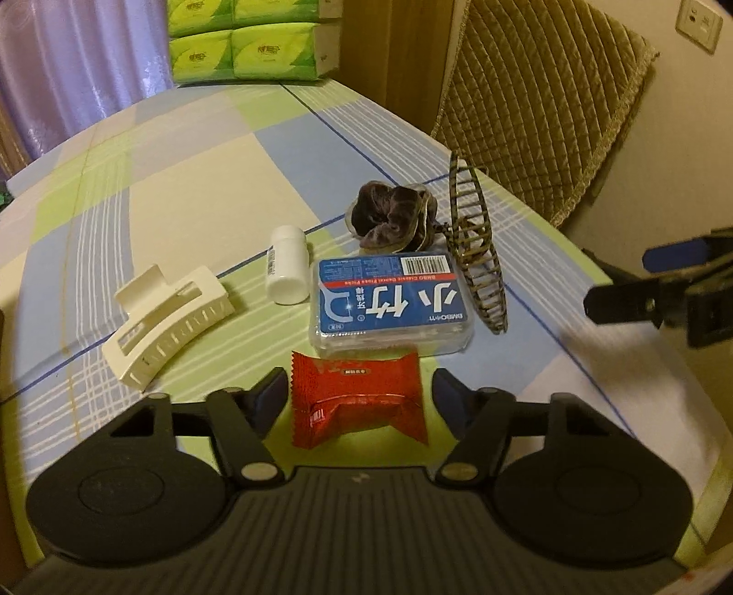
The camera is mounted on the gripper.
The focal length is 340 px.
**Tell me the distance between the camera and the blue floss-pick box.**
Roughly 6.8 inches.

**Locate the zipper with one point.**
No zipper in view.

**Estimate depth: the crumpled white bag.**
Not in the image.

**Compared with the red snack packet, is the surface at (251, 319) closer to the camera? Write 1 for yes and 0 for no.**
0

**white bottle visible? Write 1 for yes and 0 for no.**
1

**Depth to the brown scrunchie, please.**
Roughly 7.9 inches.

